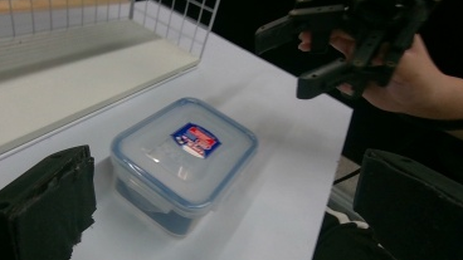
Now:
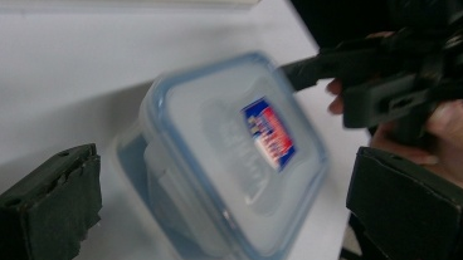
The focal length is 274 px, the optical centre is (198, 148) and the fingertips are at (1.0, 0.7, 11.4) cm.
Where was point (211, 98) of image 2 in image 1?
[149, 136]
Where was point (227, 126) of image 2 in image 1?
[161, 146]
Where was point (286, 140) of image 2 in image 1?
[210, 140]
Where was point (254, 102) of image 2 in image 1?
[181, 127]
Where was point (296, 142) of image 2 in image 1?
[219, 139]
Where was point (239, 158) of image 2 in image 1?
[171, 159]
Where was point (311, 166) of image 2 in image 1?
[238, 148]
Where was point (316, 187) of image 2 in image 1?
[251, 156]
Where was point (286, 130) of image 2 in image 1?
[210, 134]
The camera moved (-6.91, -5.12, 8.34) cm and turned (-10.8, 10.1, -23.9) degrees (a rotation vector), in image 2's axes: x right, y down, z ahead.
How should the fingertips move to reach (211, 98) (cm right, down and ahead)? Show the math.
Same point in image 1: (149, 136)
Lens distortion: small
Corrected for the turn = (149, 136) rotated by (10.8, -10.1, 23.9) degrees = (117, 52)
Shift in x = 117 − 211 = -94 px
Pixels from centre = 117 − 198 = -81 px
Depth = (focal length × move right − pixels from centre × move ahead) ÷ shift = (274 × (-6.91) − (-81) × 8.34) ÷ (-94) = (-1893.34 − (-675.54)) ÷ (-94) = -1217.8 ÷ (-94) = 13.0 cm
Right of the camera = (x − centre x) × depth ÷ focal length = (211 − 198) × 13.0 ÷ 274 = 0.6 cm
Down from the camera = (y − centre y) × depth ÷ focal length = (98 − 148) × 13.0 ÷ 274 = -2.4 cm
Offset = (right, down, depth) − fingertips = (0.6, -2.4, 13.0) − (1.0, 0.7, 11.4) = (-0.4, -3.1, 1.6) cm
Between the fingers? no
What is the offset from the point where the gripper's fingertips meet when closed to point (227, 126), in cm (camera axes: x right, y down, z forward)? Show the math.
Same point in image 1: (161, 146)
Lens distortion: small
Corrected for the turn = (161, 146) rotated by (10.8, -10.1, 23.9) degrees = (125, 68)
Shift in x = 125 − 227 = -102 px
Pixels from centre = 125 − 198 = -73 px
Depth = (focal length × move right − pixels from centre × move ahead) ÷ shift = (274 × (-6.91) − (-73) × 8.34) ÷ (-102) = (-1893.34 − (-608.82)) ÷ (-102) = -1284.52 ÷ (-102) = 12.6 cm
Right of the camera = (x − centre x) × depth ÷ focal length = (227 − 198) × 12.6 ÷ 274 = 1.3 cm
Down from the camera = (y − centre y) × depth ÷ focal length = (126 − 148) × 12.6 ÷ 274 = -1.0 cm
Offset = (right, down, depth) − fingertips = (1.3, -1.0, 12.6) − (1.0, 0.7, 11.4) = (0.3, -1.7, 1.2) cm
Between the fingers? no
